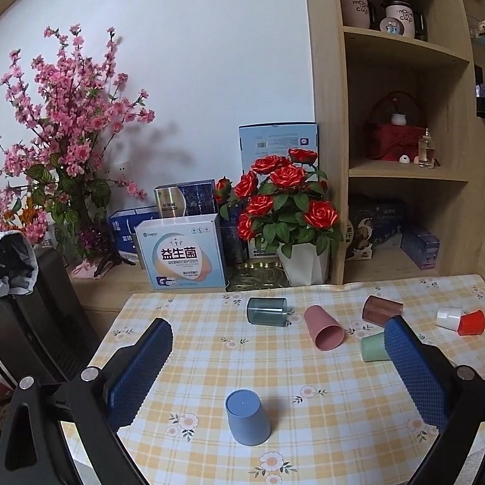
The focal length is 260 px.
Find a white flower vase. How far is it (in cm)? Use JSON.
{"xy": [305, 268], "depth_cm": 71.8}
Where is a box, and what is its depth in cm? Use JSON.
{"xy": [182, 253], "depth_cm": 76.9}
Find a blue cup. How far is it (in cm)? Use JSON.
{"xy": [248, 421], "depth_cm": 30.8}
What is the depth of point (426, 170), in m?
0.637
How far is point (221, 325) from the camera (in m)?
0.622
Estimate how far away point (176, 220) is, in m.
0.767
